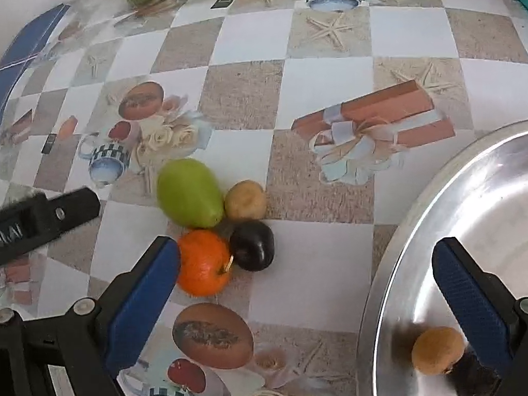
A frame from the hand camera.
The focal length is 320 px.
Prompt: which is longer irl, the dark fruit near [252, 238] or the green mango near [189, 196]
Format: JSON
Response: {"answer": "green mango"}

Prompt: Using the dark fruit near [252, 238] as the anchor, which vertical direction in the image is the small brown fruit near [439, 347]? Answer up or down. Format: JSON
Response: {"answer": "down"}

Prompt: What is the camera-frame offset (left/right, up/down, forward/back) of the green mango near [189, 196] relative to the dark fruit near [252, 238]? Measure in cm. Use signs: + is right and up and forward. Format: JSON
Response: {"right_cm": -3.6, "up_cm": 2.0, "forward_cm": 0.7}

